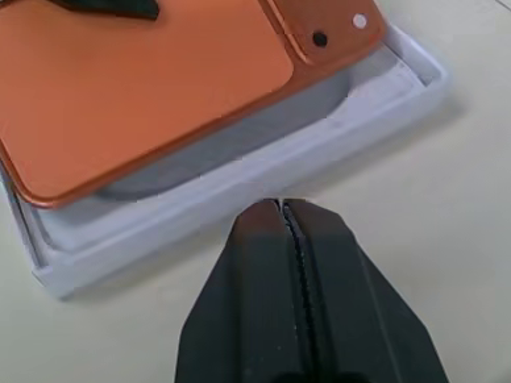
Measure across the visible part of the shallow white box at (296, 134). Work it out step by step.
Physical span ~ 18.7 cm
Edges: (24, 239), (448, 76)
Span in the image = sqrt((448 - 24)**2 + (239 - 76)**2) = 454 px
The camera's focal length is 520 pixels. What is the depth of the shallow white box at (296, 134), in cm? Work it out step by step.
Distance = focal length * physical span / span in the image = 520 * 18.7 / 454 = 21.4 cm
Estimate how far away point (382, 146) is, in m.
0.216
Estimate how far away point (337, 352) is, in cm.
6.0
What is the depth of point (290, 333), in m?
0.062
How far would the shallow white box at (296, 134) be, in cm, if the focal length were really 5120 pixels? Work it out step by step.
Distance = focal length * physical span / span in the image = 5120 * 18.7 / 454 = 210.9 cm
